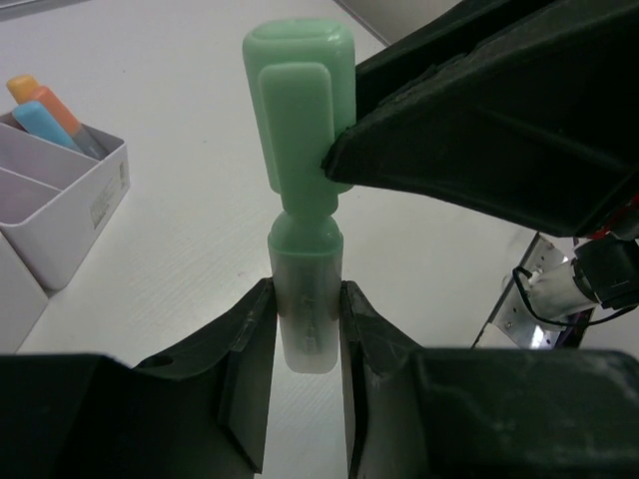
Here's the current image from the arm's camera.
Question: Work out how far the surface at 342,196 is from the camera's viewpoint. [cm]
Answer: Approx. 52.8 centimeters.

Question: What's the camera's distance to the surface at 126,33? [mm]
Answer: Approx. 528 millimeters.

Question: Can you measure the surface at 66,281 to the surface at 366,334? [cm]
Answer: Approx. 36.8 centimeters.

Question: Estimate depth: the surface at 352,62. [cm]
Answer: Approx. 8.4 centimeters.

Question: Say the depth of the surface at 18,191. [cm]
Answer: Approx. 29.7 centimeters.

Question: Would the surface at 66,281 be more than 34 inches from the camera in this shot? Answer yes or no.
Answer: No.

